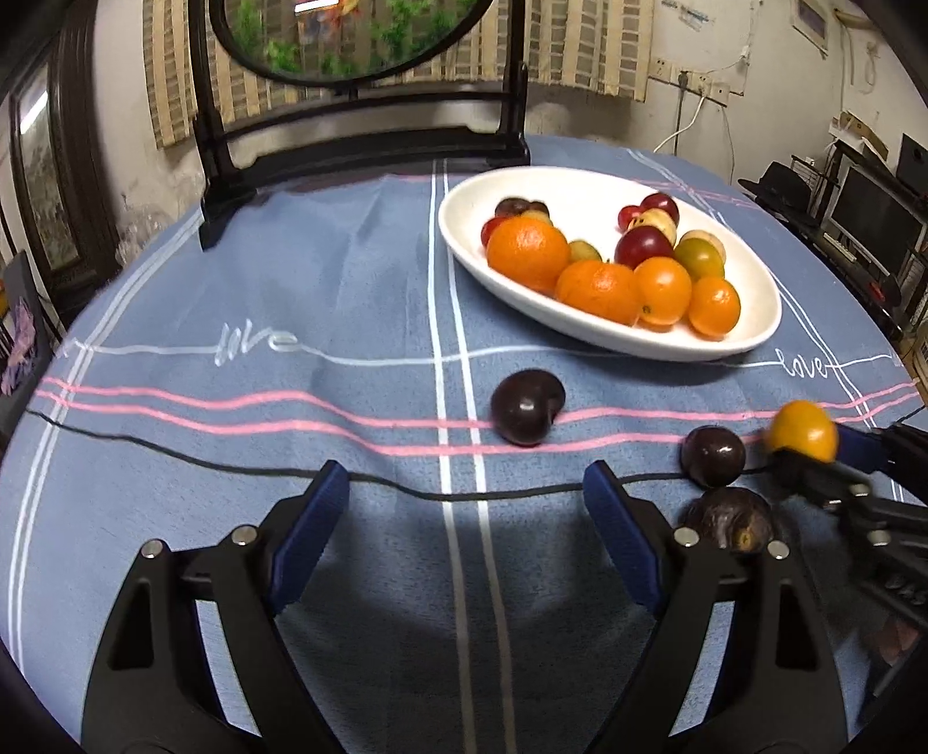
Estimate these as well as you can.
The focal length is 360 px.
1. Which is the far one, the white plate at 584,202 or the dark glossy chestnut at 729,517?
The white plate
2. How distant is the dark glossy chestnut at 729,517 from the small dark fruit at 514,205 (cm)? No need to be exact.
About 24 centimeters
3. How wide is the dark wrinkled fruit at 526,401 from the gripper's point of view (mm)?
About 26 millimeters
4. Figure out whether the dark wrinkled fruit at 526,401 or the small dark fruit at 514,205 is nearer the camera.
The dark wrinkled fruit
